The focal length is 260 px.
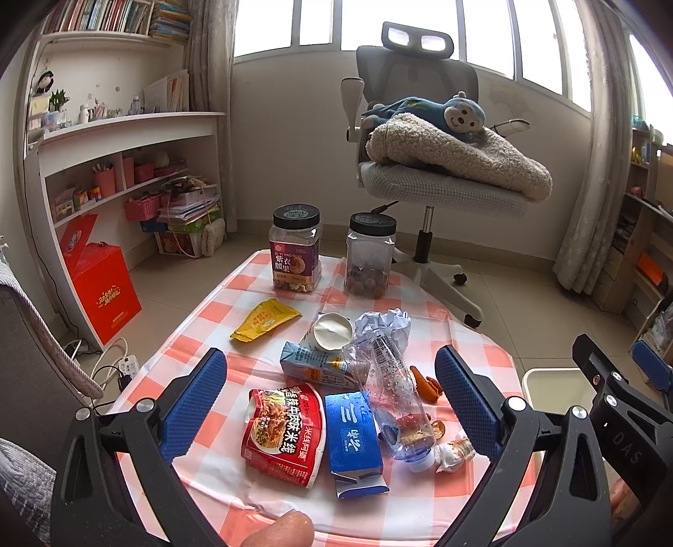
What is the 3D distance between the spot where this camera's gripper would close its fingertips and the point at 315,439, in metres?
0.18

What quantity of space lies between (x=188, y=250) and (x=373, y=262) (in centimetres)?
113.3

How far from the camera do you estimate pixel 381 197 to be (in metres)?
0.58

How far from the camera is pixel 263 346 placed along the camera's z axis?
41.3 centimetres

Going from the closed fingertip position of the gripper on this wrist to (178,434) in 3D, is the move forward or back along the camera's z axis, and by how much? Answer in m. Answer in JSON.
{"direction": "back", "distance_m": 0.066}

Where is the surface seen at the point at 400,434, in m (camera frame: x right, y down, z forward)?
(0.085, 0.191, 0.269)

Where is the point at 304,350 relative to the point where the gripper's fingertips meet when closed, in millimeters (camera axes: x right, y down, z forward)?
(-36, 61, 205)

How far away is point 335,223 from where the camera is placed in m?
1.42

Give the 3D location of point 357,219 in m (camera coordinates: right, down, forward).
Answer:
(0.052, -0.116, 0.499)

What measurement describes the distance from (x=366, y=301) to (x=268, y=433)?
0.35m

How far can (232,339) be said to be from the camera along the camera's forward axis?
16.58 inches

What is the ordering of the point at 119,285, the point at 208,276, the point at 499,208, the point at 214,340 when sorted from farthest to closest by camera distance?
the point at 208,276 → the point at 119,285 → the point at 499,208 → the point at 214,340

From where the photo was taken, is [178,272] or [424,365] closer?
[424,365]

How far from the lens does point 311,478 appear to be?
214 mm

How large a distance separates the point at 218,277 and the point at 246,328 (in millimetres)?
765

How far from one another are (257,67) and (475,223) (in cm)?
148.0

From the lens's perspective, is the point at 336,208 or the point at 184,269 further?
the point at 336,208

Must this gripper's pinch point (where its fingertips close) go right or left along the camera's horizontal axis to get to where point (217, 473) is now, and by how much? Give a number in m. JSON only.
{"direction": "left", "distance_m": 0.134}

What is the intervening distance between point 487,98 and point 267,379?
1.49 metres

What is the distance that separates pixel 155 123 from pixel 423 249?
115.0 centimetres

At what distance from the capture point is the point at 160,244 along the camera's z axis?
4.161ft

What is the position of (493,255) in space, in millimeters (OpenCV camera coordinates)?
(941, -134, 1294)

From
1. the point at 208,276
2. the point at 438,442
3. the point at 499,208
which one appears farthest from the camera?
the point at 208,276

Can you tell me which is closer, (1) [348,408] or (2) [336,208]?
(1) [348,408]

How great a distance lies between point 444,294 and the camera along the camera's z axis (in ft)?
2.82

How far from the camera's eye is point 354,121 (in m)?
0.77

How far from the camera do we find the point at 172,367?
349 mm
